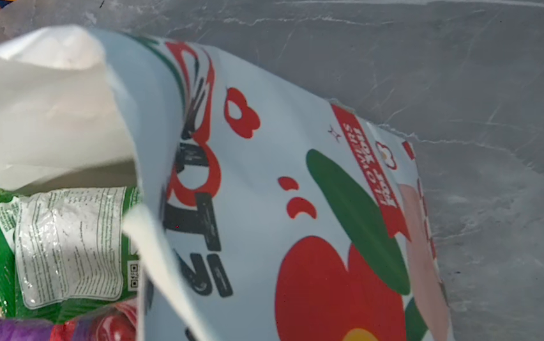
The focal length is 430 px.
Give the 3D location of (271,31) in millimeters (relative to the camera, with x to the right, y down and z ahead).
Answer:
(-6, -121, 425)

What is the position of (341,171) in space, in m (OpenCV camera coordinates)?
(0.026, 0.001, 0.201)

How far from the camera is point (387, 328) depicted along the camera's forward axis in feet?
0.593

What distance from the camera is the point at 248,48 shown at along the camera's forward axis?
0.424 metres

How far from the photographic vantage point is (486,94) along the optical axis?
0.375 m

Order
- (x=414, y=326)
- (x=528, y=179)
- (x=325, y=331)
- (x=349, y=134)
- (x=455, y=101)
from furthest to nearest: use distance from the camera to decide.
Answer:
(x=455, y=101), (x=528, y=179), (x=349, y=134), (x=414, y=326), (x=325, y=331)

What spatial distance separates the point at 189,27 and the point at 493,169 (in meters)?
0.280

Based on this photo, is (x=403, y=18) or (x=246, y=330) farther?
(x=403, y=18)

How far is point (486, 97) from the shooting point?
0.374 meters

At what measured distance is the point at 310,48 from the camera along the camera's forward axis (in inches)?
16.24

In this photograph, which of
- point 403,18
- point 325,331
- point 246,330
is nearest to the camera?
point 246,330

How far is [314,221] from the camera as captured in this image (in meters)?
0.165

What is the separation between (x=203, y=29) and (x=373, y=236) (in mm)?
310

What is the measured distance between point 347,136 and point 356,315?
0.087m

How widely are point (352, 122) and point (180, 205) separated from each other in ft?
0.480

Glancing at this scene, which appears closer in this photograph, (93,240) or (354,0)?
(93,240)

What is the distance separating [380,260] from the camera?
19.5 cm

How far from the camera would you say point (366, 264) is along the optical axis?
18.4 cm

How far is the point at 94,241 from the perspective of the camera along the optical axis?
0.158m

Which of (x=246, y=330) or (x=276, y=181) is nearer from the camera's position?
(x=246, y=330)

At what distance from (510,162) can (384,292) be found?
20.6 cm

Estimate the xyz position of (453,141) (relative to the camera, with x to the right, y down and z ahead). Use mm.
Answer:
(120, -18, 367)

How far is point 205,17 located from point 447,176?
0.829 feet
